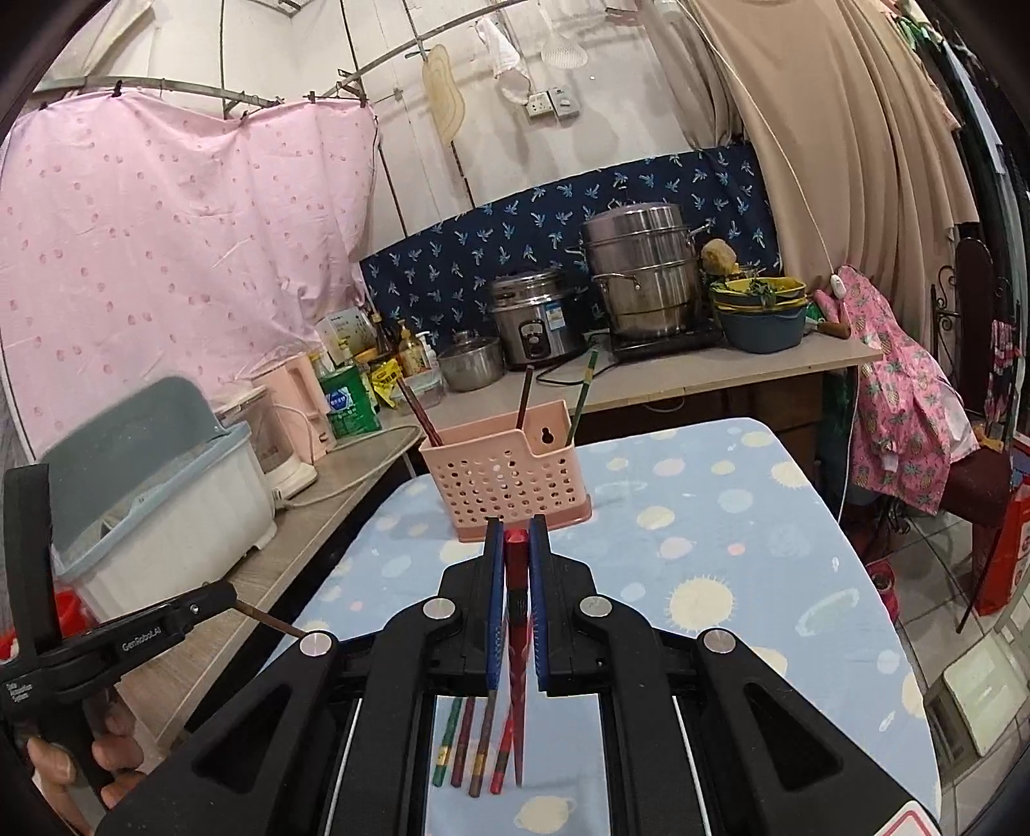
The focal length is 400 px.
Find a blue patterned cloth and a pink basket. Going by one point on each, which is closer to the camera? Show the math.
Blue patterned cloth: pixel (430, 280), depth ≈ 132.7 cm
Pink basket: pixel (491, 468), depth ≈ 48.0 cm
Compare the depths: 48.0 < 132.7
Closer: pink basket
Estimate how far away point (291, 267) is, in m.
1.033
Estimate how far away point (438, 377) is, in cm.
107.8
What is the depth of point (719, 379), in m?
0.706
